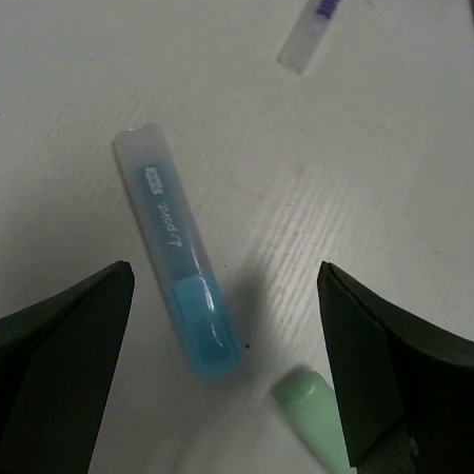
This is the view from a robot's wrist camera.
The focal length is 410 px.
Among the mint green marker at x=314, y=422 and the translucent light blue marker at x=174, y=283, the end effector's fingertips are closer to the translucent light blue marker.
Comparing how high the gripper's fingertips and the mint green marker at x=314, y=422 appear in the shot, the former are higher.
